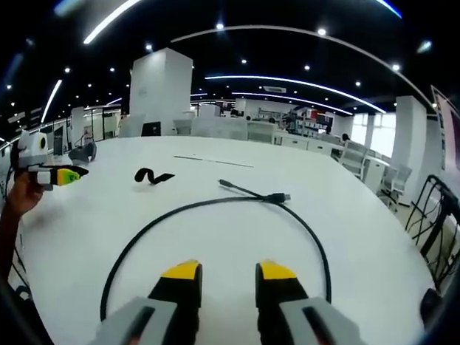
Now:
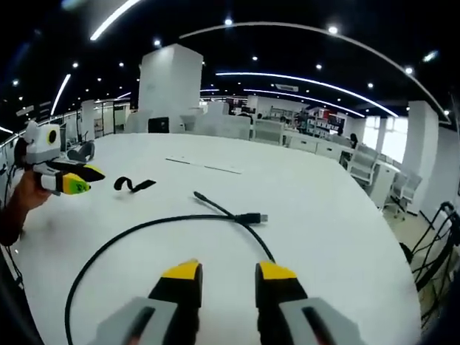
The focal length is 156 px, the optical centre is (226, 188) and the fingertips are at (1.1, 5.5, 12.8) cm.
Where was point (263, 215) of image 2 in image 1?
[287, 195]
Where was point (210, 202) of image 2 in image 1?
[237, 188]
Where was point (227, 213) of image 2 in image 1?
[256, 194]
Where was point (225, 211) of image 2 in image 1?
[253, 193]
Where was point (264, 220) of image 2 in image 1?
[288, 199]
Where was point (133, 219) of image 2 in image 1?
[158, 208]
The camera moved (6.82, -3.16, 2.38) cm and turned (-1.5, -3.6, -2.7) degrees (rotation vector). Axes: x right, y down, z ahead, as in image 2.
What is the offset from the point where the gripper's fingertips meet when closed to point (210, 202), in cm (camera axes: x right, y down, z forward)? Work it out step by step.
Same point in image 1: (237, 188)
Lens distortion: small
Corrected for the turn = (237, 188) rotated by (1.5, 3.6, 2.7) degrees = (247, 185)
Parallax in x = 247 - 210 = 37 px
Pixels from centre = 247 - 226 = 21 px
Depth = (focal length * move right - pixels from centre * move ahead) / parallax = (156 * 6.82 - 21 * 2.38) / 37 = (1063.92 - 49.98) / 37 = 1013.94 / 37 = 27.4 cm
Right of the camera ~ -2.8 cm
Down from the camera ~ 2.6 cm
Offset = (right, down, depth) - fingertips = (-2.8, 2.6, 27.4) - (1.1, 5.5, 12.8) = (-3.9, -2.9, 14.6) cm
If I closed now, would that point be between the fingertips? no
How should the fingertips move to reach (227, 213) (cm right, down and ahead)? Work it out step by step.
Same point in image 1: (256, 194)
Lens distortion: small
Corrected for the turn = (256, 194) rotated by (1.5, 3.6, 2.7) degrees = (266, 192)
Parallax in x = 266 - 227 = 39 px
Pixels from centre = 266 - 226 = 40 px
Depth = (focal length * move right - pixels from centre * move ahead) / parallax = (156 * 6.82 - 40 * 2.38) / 39 = (1063.92 - 95.2) / 39 = 968.72 / 39 = 24.8 cm
Right of the camera = (x - centre x) * depth / focal length = (227 - 226) * 24.8 / 156 = 0.2 cm
Down from the camera = (y - centre y) * depth / focal length = (213 - 188) * 24.8 / 156 = 4.0 cm
Offset = (right, down, depth) - fingertips = (0.2, 4.0, 24.8) - (1.1, 5.5, 12.8) = (-0.9, -1.5, 12.0) cm
If I closed now, would that point be between the fingertips? no
